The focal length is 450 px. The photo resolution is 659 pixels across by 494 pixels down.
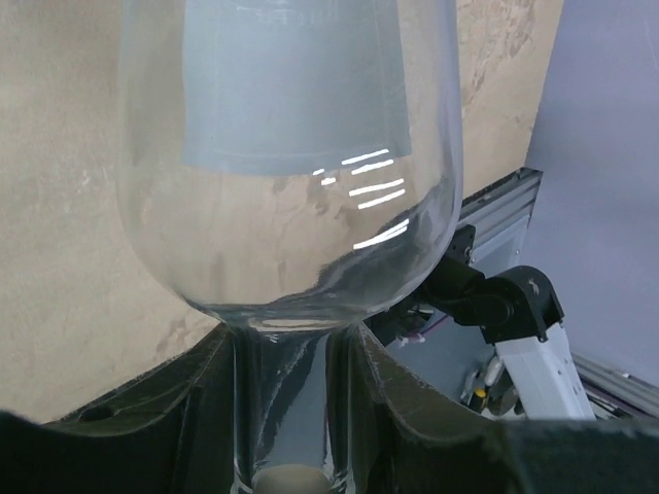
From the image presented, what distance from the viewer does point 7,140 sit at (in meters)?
0.208

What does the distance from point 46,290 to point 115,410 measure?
21.7cm

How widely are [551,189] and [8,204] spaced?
70.1cm

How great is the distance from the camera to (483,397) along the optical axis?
0.893 meters

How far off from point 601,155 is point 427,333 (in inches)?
13.76

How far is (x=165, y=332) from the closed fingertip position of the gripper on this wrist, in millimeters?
206

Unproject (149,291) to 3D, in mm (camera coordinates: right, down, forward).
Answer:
(-121, 30, 296)

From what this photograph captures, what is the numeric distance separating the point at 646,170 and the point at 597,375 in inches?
13.44

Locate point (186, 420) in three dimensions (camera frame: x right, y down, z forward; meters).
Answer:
(-0.024, 0.029, 0.074)

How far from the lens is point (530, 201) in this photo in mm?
717

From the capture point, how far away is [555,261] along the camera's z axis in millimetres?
733

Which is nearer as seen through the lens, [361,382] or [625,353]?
[361,382]

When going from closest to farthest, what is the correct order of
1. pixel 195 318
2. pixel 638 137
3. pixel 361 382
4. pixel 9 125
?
pixel 361 382 → pixel 9 125 → pixel 195 318 → pixel 638 137

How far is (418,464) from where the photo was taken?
1.90 inches

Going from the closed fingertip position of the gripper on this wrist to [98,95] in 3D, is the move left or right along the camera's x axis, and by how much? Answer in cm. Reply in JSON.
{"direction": "left", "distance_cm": 11.0}

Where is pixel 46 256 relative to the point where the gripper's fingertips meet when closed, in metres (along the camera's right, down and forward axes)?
(-0.146, -0.020, 0.092)

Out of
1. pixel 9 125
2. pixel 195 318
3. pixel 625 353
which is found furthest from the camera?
pixel 625 353

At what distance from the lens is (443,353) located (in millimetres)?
710

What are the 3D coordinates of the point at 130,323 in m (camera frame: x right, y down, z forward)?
(-0.134, 0.052, 0.295)

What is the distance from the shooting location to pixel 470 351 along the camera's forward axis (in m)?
0.799

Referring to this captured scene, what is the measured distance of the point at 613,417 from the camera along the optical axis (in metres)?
0.695

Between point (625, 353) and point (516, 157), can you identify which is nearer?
point (516, 157)

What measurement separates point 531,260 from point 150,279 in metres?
0.660

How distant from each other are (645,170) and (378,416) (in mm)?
680

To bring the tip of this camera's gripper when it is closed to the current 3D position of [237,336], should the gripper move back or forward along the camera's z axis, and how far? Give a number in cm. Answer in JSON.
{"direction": "back", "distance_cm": 2.8}

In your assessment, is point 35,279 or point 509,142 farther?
point 509,142

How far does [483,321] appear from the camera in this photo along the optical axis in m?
0.468
